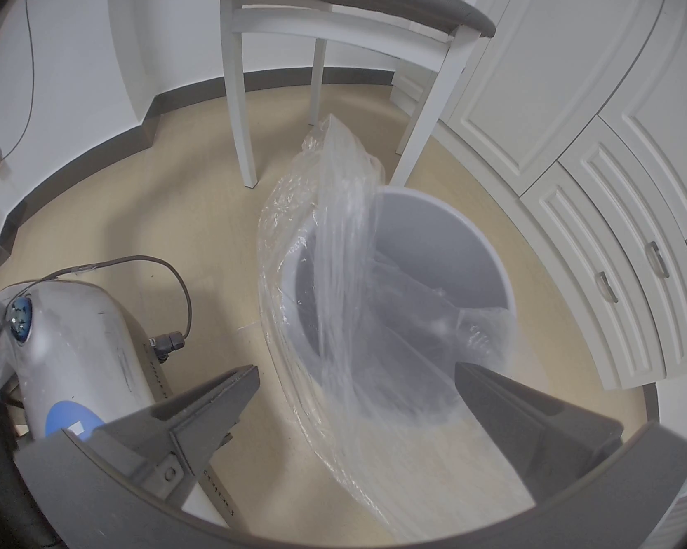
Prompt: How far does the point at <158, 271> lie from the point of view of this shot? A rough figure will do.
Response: 14 in

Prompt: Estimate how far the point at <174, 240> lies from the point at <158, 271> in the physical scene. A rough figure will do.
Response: 3 in

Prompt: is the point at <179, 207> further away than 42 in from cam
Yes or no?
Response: no

